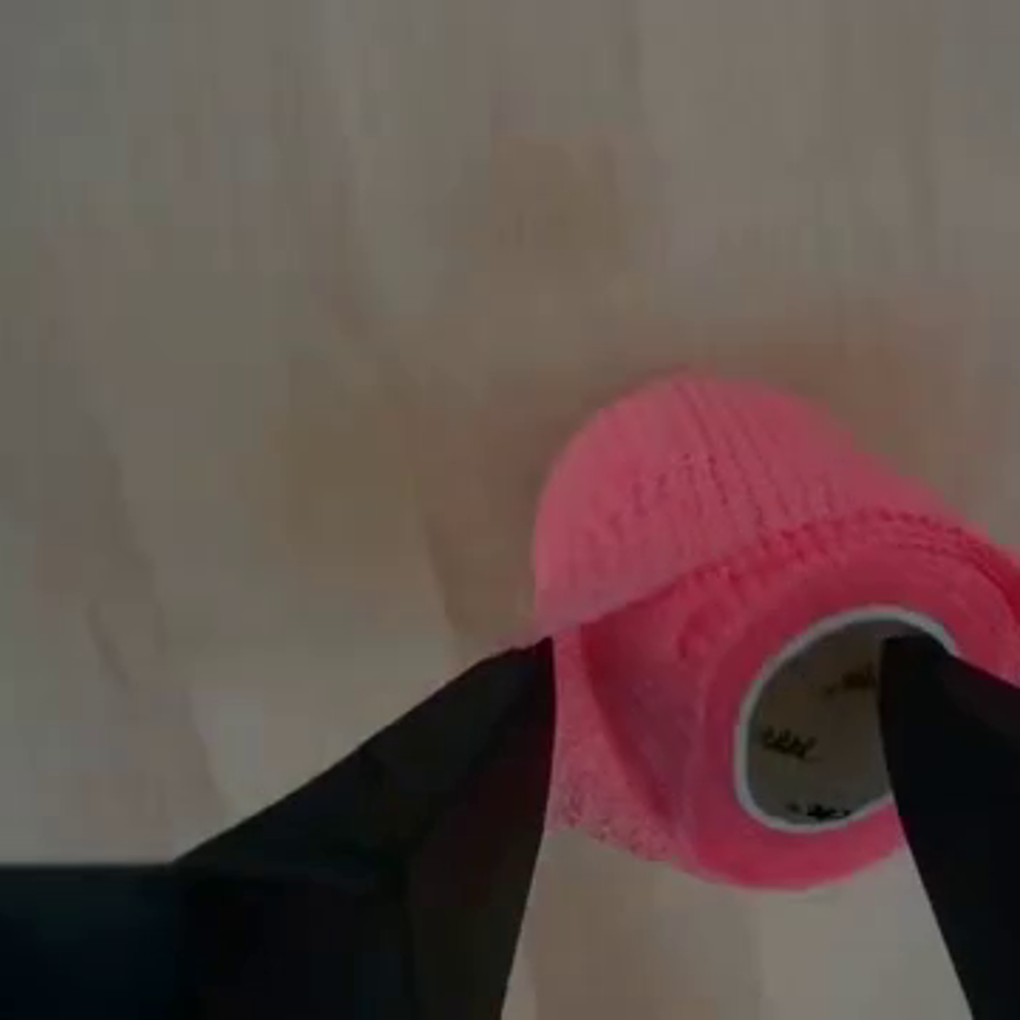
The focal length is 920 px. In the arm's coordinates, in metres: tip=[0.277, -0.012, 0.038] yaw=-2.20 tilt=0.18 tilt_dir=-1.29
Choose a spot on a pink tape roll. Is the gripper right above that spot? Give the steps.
Pink tape roll: at (743, 553)
Where the gripper would land: (716, 678)
Gap right in the picture ≈ 0.002 m
Gap up in the picture ≈ 0.015 m
Picture right, in the arm's axes = (cos(yaw), sin(yaw)) = (cos(-2.20), sin(-2.20)) = (-0.589, -0.808)
Picture up, in the arm's axes = (-sin(yaw), cos(yaw)) = (0.808, -0.589)
Move = gap right × picture right + gap up × picture up = 0.002 × (-0.589, -0.808) + 0.015 × (0.808, -0.589) = (0.011, -0.010) m
New position = tip + move = (0.277, -0.012) + (0.011, -0.010) = (0.288, -0.022) m
Distance to move = √(0.011² + (-0.010)²) = 0.015 m
Lined up (within 0.02 m)? 0.015 < 0.02, so yes
